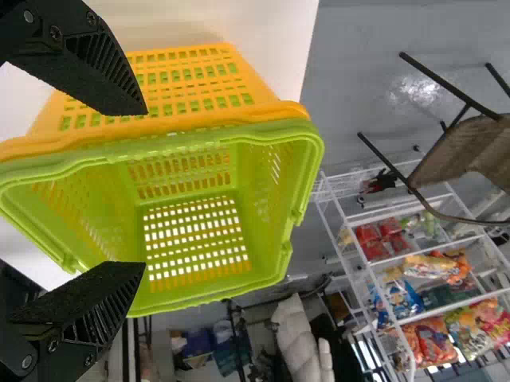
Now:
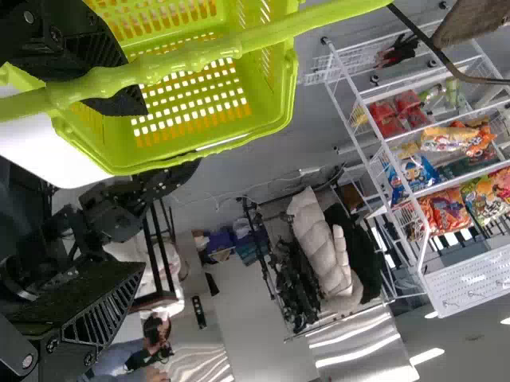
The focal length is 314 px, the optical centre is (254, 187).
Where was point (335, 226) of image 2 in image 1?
[321, 339]
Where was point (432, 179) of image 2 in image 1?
[415, 305]
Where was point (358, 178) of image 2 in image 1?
[345, 288]
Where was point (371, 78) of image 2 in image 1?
[358, 199]
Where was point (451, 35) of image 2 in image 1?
[424, 179]
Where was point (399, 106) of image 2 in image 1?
[383, 231]
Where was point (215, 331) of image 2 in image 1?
out of view
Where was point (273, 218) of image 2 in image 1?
[257, 323]
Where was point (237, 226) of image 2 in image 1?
[218, 328]
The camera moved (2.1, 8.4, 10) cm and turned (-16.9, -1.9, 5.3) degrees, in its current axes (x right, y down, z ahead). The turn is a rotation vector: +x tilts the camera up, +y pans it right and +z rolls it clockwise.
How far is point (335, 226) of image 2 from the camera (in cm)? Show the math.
Same point in image 1: (321, 339)
Lens distortion: small
Without the rotation = (321, 339) rotated by (16.9, 1.9, -5.3) degrees = (334, 231)
Shift in y = 231 - 226 = 5 px, too small to triangulate
Depth ~ 319.0 cm
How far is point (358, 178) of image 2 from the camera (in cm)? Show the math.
Same point in image 1: (345, 288)
Lens distortion: small
Without the rotation = (345, 288) rotated by (16.9, 1.9, -5.3) degrees = (357, 184)
Shift in y = 184 - 178 = 6 px, too small to triangulate
Depth ~ 395.1 cm
